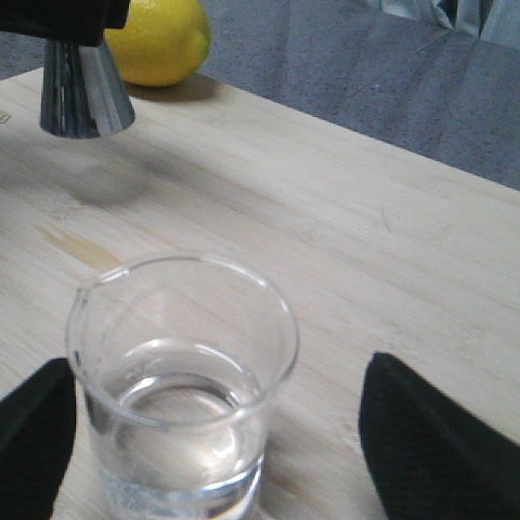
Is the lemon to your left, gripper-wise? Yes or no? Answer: Yes
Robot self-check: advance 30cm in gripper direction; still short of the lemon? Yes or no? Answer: No
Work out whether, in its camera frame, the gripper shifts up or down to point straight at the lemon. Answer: up
